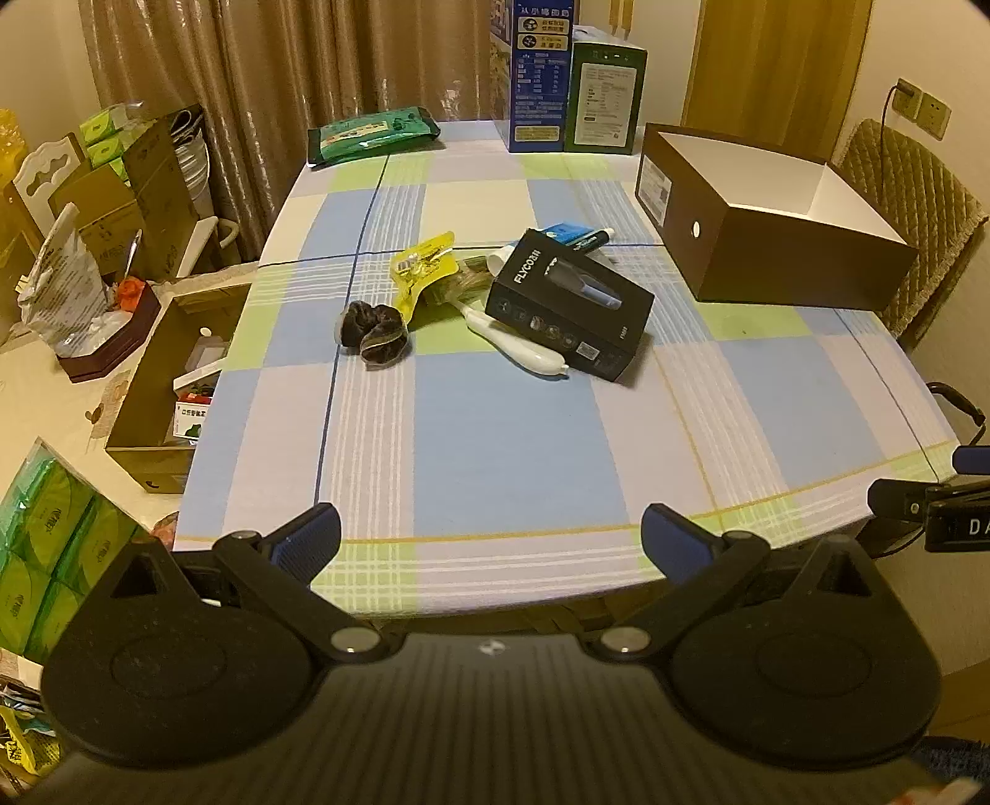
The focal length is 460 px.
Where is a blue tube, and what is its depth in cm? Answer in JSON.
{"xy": [582, 237], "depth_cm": 47.0}
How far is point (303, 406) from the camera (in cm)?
36.0
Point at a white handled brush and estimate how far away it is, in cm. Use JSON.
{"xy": [517, 342], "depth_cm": 38.4}
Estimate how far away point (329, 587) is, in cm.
26.5
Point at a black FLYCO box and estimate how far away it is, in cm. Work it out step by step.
Location: (570, 305)
Edges: (502, 266), (638, 346)
Span in the image = sqrt((638 - 502)^2 + (346 - 266)^2) = 158 px
Real span: about 12.5 cm
Depth = focal length * real span / span in the image = 460 * 12.5 / 158 = 36.4 cm
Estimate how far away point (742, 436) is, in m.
0.343
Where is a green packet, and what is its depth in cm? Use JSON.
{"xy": [375, 134], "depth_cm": 64.2}
